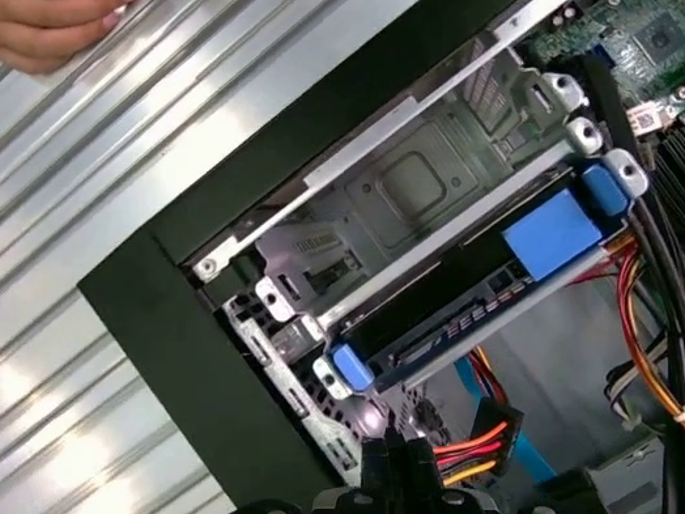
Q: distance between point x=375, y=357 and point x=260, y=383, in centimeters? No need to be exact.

about 4 centimeters

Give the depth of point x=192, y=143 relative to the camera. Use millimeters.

about 354 millimeters

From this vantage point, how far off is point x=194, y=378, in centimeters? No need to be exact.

about 18 centimeters

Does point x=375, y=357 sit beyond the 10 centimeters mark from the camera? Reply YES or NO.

YES

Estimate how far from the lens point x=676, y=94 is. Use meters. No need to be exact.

about 0.28 meters

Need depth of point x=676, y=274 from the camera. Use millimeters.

about 235 millimeters

